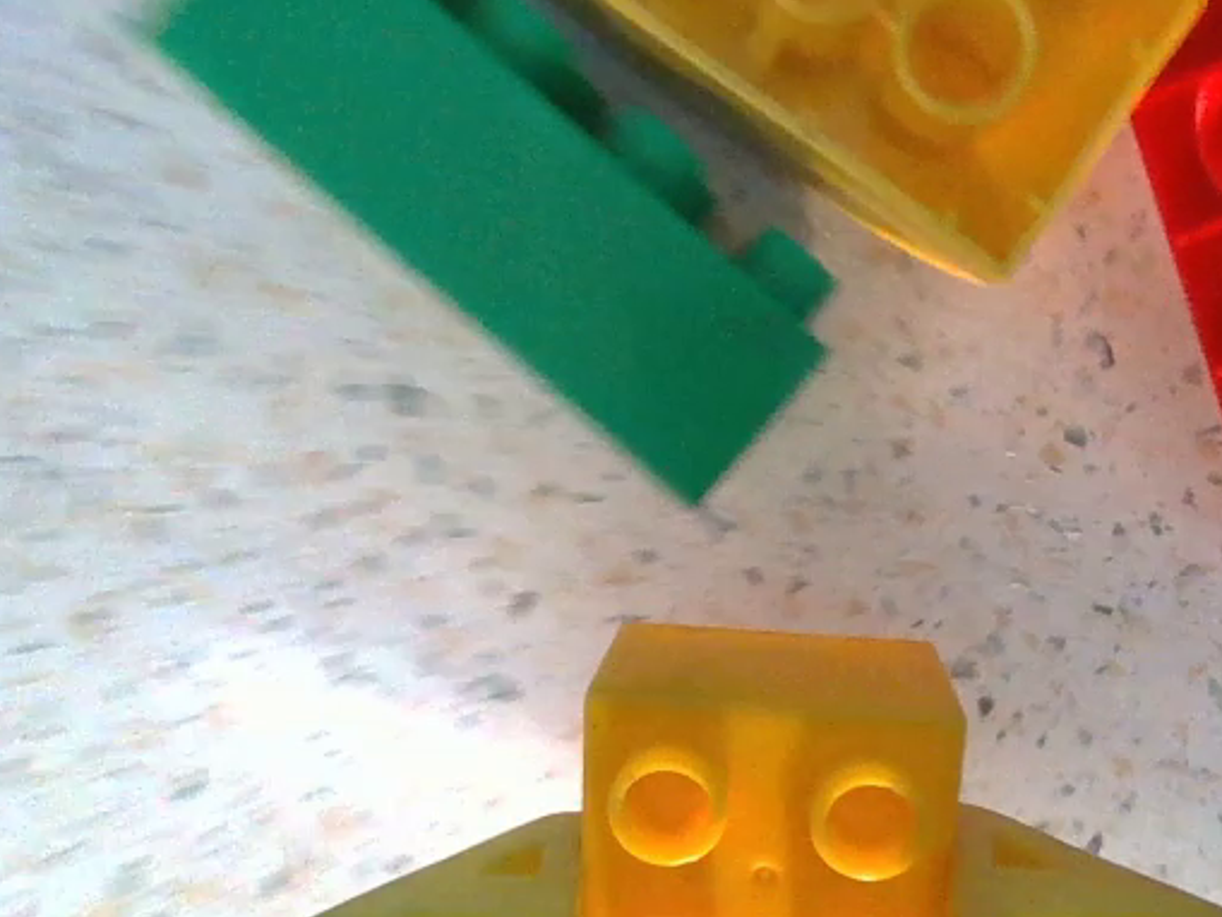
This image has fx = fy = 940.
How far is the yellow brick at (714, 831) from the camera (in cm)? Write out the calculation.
Real span ≈ 3.0 cm
Opposite edges: (584, 823), (948, 847)
Span in the image = sqrt((948 - 584)^2 + (847 - 823)^2) = 365 px
Depth = focal length * real span / span in the image = 940 * 3.0 / 365 = 7.7 cm
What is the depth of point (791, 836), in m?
0.077
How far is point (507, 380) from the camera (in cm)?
11.4
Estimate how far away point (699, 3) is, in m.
0.085
